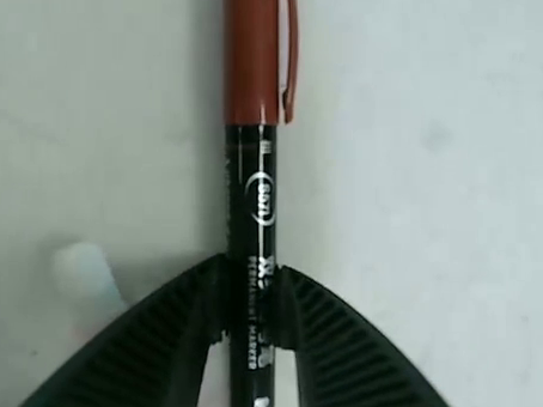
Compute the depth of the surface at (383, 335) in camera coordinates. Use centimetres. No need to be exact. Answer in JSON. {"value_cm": 10}
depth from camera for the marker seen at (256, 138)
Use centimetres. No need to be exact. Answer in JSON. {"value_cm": 12}
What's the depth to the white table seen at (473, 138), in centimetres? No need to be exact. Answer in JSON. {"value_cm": 14}
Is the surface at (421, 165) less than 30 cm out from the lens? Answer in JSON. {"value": true}
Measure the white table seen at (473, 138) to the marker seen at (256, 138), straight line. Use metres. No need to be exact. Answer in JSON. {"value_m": 0.06}
